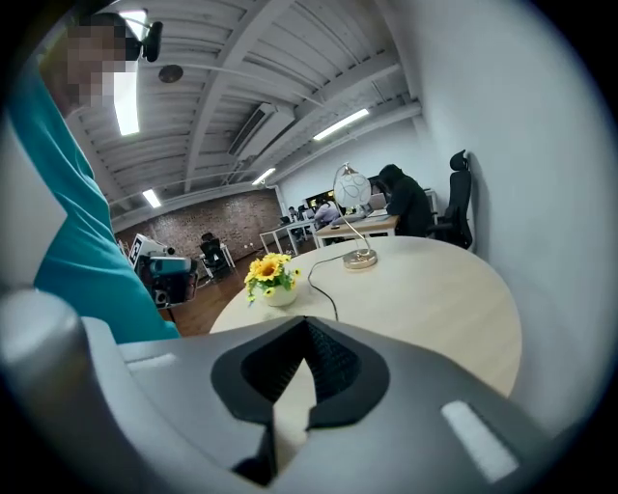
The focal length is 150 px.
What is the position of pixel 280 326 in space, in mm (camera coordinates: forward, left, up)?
(87, 17, -56)

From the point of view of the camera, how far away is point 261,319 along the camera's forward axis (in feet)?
1.579

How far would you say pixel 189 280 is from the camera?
10.50 inches

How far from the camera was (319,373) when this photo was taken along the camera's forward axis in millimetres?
82

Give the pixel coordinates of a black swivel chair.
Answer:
(462, 193)

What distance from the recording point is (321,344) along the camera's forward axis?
8.3 centimetres

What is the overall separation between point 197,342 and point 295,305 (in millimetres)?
491

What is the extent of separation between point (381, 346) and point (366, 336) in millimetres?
13

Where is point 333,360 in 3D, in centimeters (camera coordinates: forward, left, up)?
(7.1, -1.6, -7.0)

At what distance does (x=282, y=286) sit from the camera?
496mm

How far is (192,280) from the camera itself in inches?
10.67

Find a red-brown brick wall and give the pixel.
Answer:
(212, 215)

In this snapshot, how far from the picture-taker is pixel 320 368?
0.082m

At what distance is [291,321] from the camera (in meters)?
0.095

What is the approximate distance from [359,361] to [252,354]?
50mm

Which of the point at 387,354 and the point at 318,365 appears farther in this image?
the point at 318,365

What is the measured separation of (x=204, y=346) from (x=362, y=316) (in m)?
0.416
